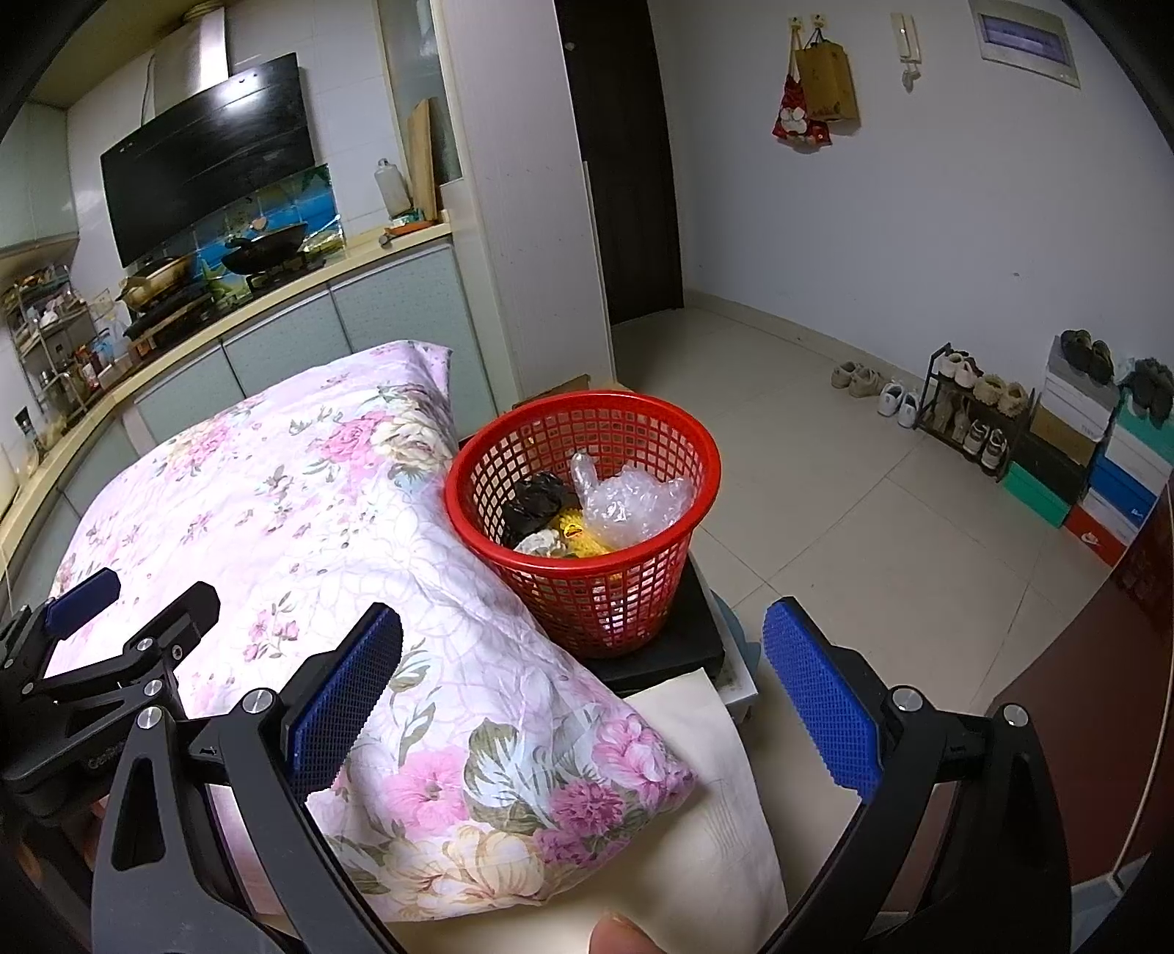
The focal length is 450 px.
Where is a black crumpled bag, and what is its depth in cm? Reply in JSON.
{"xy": [535, 500], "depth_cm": 38.9}
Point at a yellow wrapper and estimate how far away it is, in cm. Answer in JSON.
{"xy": [577, 531], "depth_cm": 37.7}
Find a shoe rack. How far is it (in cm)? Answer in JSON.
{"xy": [968, 410], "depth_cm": 109.3}
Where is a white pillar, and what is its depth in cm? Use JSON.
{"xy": [529, 219], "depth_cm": 98.5}
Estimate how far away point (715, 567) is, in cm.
104.7
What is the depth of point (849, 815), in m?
0.548
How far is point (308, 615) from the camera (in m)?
0.232
